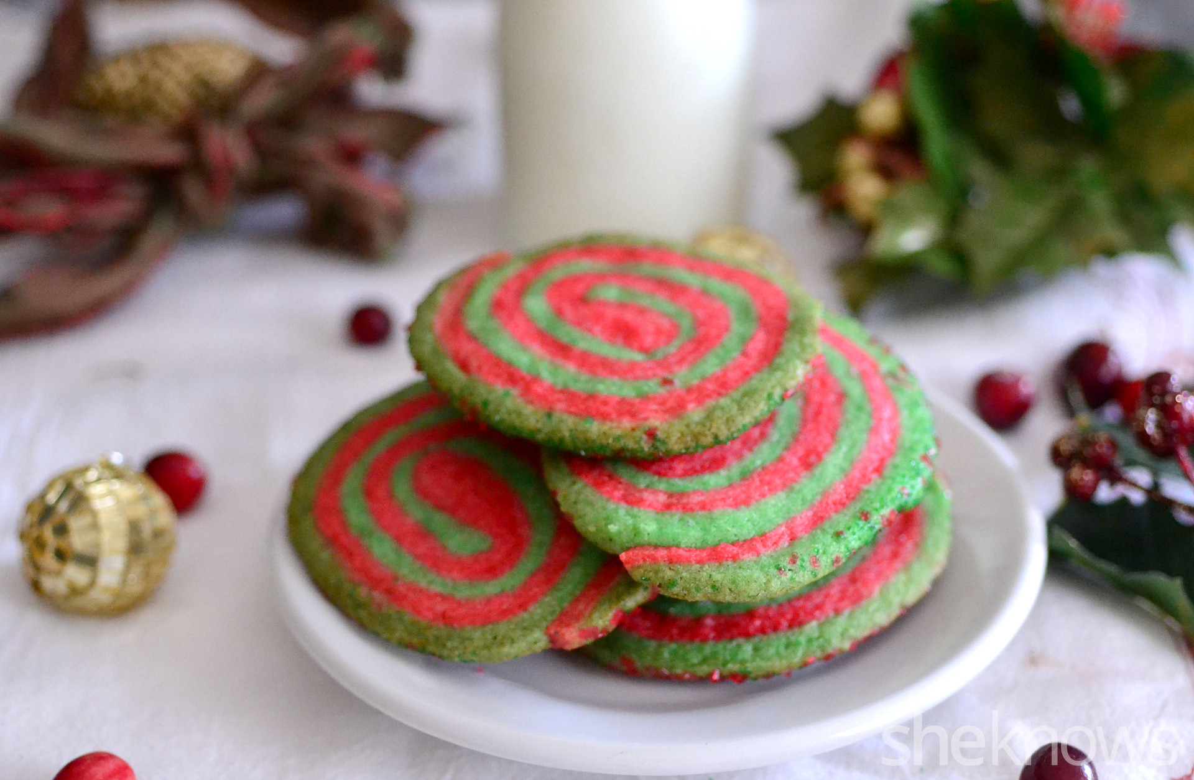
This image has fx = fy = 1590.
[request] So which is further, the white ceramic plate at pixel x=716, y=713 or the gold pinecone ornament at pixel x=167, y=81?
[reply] gold pinecone ornament
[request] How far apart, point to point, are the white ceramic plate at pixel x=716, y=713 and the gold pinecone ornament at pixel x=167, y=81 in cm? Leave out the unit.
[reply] 27.1
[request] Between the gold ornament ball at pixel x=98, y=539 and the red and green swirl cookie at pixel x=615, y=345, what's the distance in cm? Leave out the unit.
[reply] 10.5
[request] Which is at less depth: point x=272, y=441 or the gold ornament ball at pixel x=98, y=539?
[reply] gold ornament ball at pixel x=98, y=539
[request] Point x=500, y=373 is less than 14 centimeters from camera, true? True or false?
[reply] False
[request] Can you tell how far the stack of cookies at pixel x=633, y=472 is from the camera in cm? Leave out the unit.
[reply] 28.3
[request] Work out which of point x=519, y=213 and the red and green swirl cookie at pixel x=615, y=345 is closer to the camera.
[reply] red and green swirl cookie at pixel x=615, y=345
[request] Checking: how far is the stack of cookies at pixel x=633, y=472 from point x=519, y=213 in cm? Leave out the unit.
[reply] 19.4
